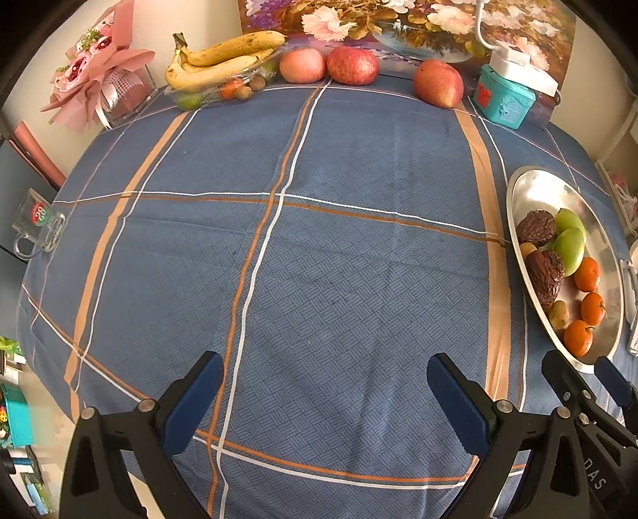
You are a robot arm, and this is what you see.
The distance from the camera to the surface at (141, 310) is 18.1 cm.
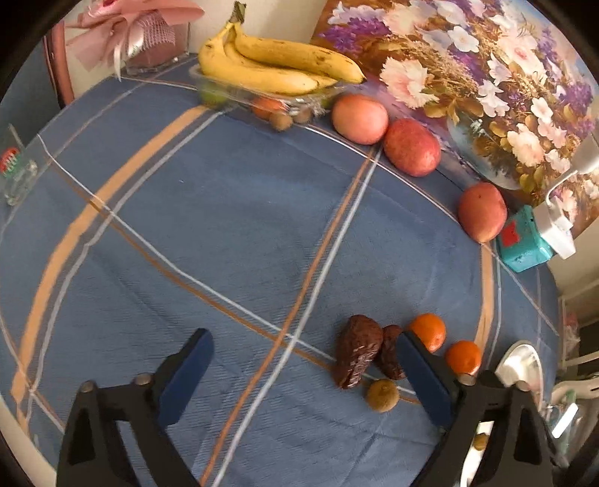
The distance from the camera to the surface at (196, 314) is 14.9 cm.
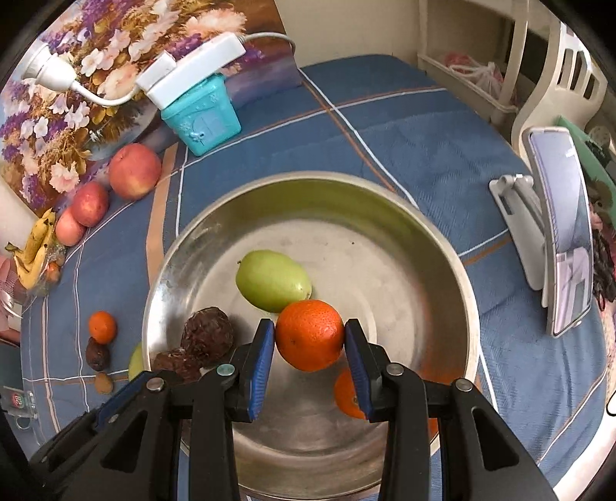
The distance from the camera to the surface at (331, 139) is 21.6 cm.
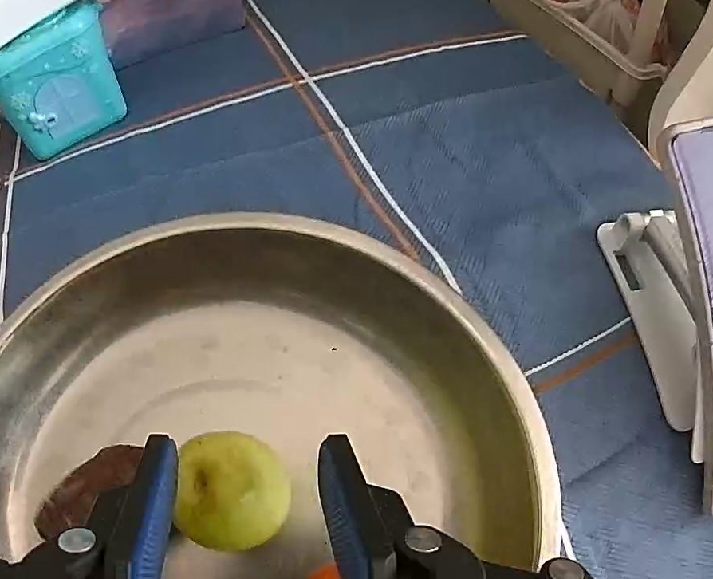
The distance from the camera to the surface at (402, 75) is 29.5 cm.
